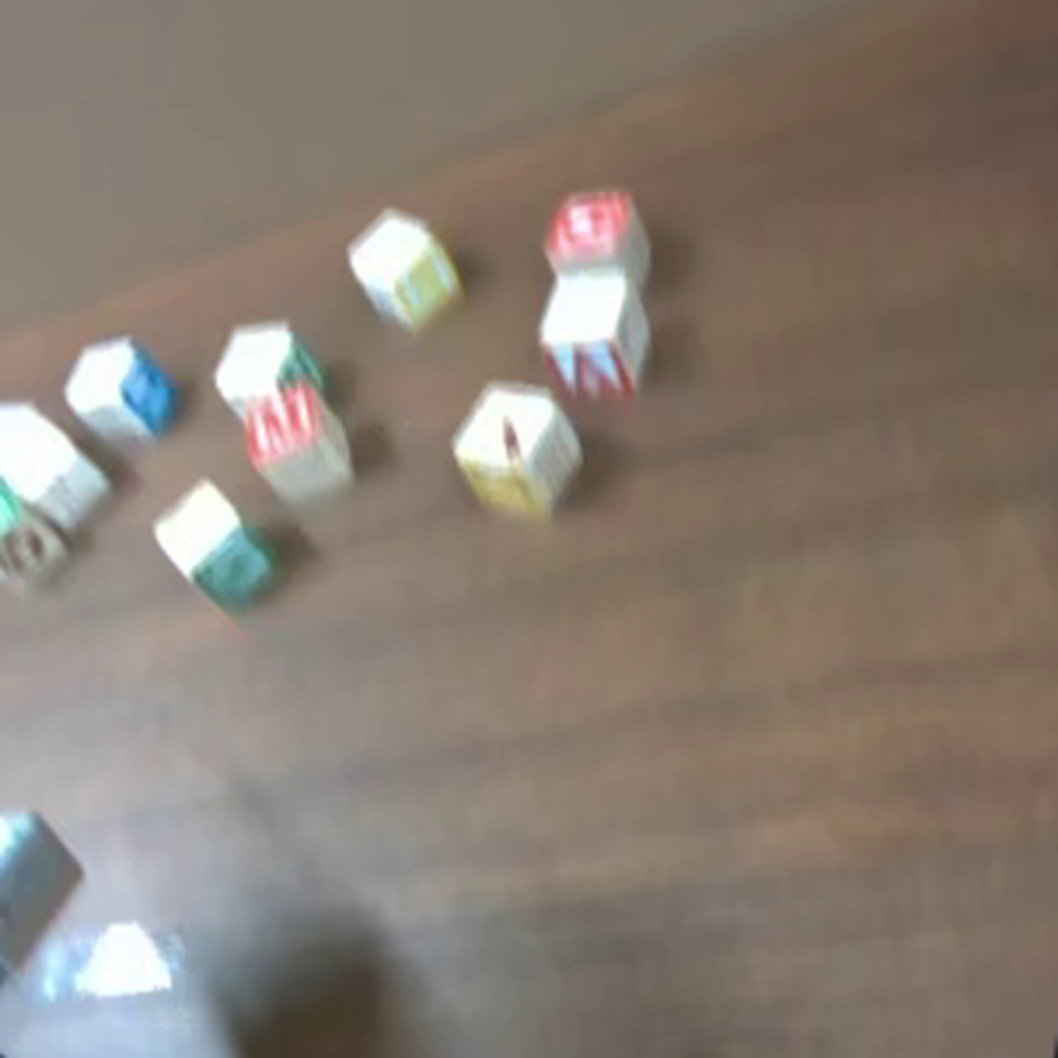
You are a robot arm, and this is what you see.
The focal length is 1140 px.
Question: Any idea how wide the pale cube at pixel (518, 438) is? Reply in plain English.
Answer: That'd be about 4.2 cm.

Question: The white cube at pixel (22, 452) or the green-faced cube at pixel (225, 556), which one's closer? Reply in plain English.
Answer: The green-faced cube is closest.

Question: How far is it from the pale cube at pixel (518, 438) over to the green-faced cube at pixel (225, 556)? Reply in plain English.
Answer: Close to 12.4 cm.

